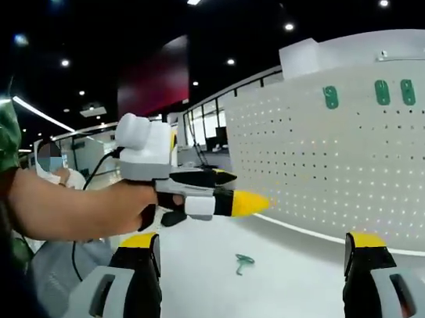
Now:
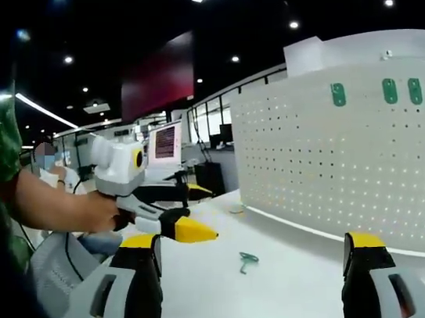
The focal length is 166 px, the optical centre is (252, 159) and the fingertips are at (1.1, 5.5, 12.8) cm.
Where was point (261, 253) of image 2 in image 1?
[257, 255]
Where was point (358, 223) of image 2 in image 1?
[352, 223]
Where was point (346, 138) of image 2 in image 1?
[339, 140]
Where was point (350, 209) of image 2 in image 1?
[344, 210]
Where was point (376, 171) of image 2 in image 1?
[370, 172]
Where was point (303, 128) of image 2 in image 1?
[296, 131]
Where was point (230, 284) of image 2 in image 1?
[227, 285]
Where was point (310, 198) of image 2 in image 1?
[304, 200]
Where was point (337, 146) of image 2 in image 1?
[330, 148]
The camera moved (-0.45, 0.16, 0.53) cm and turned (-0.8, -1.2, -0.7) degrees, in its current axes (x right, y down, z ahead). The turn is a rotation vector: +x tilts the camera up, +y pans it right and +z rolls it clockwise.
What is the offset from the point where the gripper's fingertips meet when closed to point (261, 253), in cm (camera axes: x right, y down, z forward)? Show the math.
Match in image 1: (257, 255)
Lens distortion: too large to triangulate
Depth ≈ 31.9 cm
Right of the camera ≈ 2.1 cm
Down from the camera ≈ 20.7 cm
Offset = (right, down, depth) − fingertips = (2.1, 20.7, 31.9) − (1.1, 5.5, 12.8) = (1.0, 15.2, 19.1) cm
Between the fingers? no
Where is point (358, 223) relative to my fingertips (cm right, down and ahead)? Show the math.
Match in image 1: (352, 223)
Lens distortion: too large to triangulate
Depth ≈ 27.7 cm
Right of the camera ≈ 22.2 cm
Down from the camera ≈ 13.5 cm
Offset = (right, down, depth) − fingertips = (22.2, 13.5, 27.7) − (1.1, 5.5, 12.8) = (21.1, 8.0, 14.9) cm
Between the fingers? no
